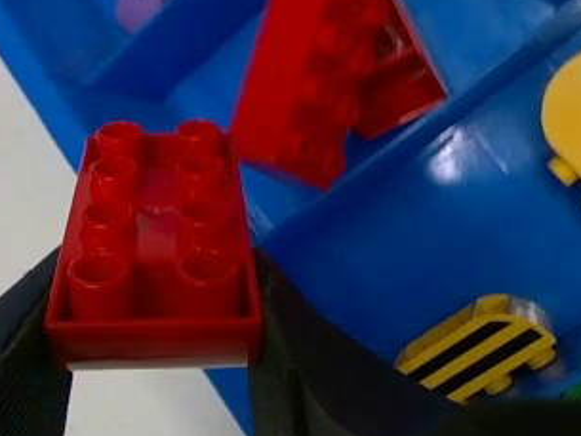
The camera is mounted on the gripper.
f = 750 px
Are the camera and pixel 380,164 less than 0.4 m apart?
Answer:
yes
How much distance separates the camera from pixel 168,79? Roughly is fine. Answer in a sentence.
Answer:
I'd estimate 0.29 m.
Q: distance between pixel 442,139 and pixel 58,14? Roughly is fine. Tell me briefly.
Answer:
approx 0.15 m
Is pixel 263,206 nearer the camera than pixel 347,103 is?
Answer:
no
